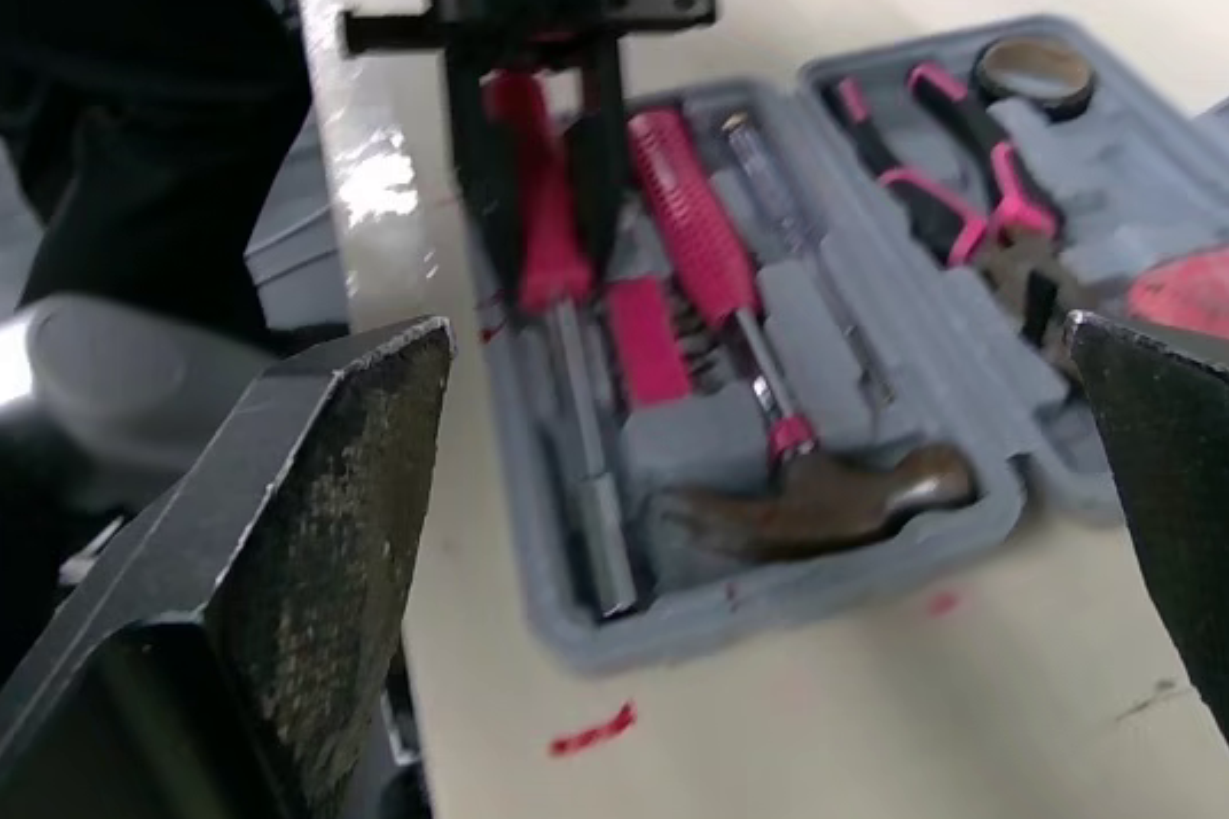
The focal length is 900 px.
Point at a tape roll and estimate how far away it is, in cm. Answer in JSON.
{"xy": [1030, 79], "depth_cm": 32.9}
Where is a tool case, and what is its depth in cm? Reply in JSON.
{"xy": [847, 593], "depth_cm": 20.0}
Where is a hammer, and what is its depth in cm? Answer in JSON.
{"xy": [698, 255], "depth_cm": 27.6}
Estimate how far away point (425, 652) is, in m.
0.216
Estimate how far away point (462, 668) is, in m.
0.213
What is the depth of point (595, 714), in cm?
20.4
